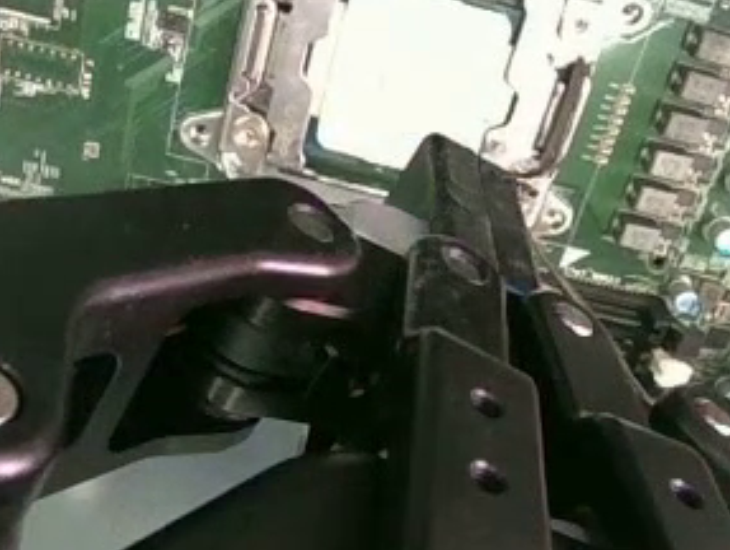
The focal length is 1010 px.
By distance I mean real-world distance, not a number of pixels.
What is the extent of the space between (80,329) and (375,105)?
6.61 inches

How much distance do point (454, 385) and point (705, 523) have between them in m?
0.026

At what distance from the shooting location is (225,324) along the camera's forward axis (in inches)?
4.20

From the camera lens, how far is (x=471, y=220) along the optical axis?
0.466 feet

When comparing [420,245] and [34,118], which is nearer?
[420,245]

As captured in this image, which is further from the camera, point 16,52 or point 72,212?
point 16,52

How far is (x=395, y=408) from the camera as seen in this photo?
95 mm

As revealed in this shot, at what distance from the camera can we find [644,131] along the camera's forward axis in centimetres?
25.6

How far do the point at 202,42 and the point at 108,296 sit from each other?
16.9 centimetres

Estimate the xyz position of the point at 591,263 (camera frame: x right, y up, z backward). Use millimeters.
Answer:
(62, 3, -274)

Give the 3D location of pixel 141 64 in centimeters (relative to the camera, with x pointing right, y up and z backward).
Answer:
(-5.5, 5.2, -24.7)

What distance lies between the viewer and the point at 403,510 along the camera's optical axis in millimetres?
77

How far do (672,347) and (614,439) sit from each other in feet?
0.587

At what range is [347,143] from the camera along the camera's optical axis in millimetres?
249

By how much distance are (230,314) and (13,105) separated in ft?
0.559

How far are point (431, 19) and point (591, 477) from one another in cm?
15.5

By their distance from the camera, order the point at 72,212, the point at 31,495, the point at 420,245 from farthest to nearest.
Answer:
1. the point at 420,245
2. the point at 72,212
3. the point at 31,495

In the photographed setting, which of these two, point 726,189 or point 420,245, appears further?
point 726,189

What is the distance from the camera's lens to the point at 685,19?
242 mm

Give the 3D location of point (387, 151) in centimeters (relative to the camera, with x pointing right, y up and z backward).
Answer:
(0.6, 3.1, -24.9)

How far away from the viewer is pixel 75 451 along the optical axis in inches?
3.66

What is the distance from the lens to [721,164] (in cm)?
26.0

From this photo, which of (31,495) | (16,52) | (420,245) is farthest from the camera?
(16,52)
